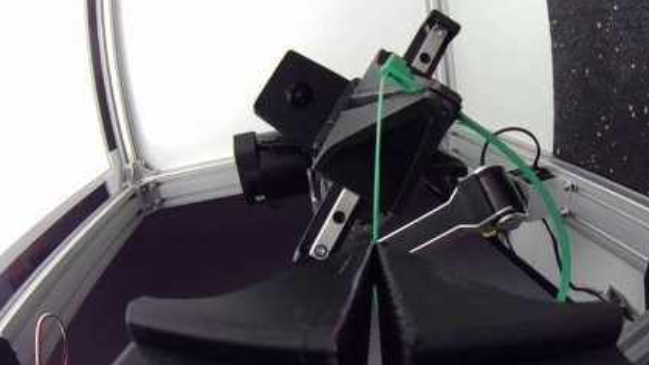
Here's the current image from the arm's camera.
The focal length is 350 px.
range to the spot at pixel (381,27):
0.722 meters
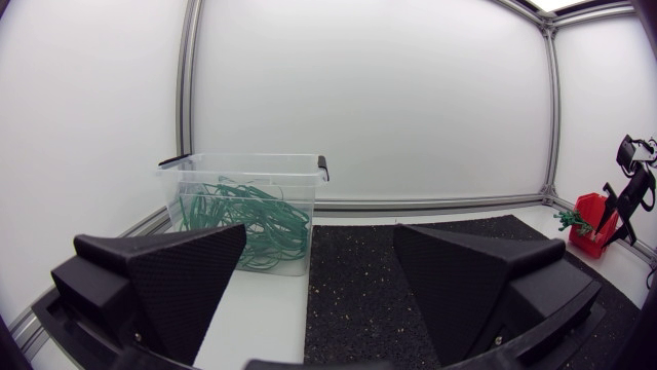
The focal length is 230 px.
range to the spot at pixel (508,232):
0.422 meters
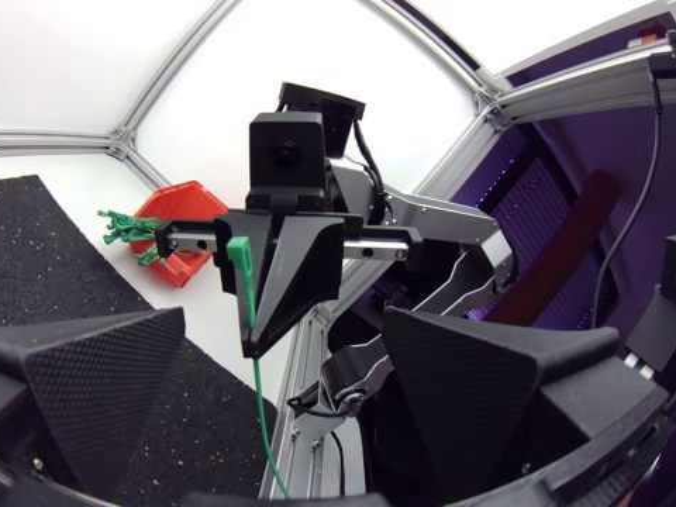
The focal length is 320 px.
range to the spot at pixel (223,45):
0.657 meters
